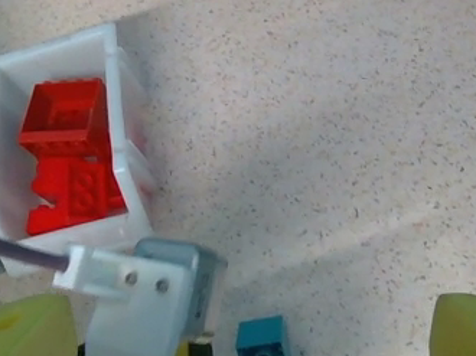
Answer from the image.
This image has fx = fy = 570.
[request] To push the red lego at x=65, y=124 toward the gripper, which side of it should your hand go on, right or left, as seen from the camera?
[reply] Left.
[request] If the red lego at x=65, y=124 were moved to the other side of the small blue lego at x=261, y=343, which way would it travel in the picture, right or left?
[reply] Right.
